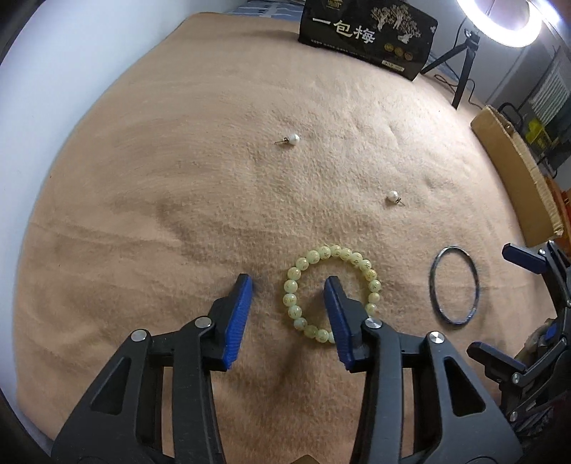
**Question:** Which one is more in the foreground, point <124, 265> or the tan blanket at <178, 199>? Use a full sentence.
**Answer:** Depth-wise, of point <124, 265> and the tan blanket at <178, 199>, the nearer is point <124, 265>.

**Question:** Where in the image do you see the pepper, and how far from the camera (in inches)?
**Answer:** I don't see any pepper in this image.

**Question:** If you measured straight from point <456, 322> to point <147, 251> with a ruler, what would you get? [inches] Use a full sentence.
**Answer:** The estimated distance from point <147, 251> to point <456, 322> is 9.0 in.

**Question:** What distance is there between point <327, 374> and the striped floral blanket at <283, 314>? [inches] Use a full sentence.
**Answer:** I can't tell, because I don't see any striped floral blanket.

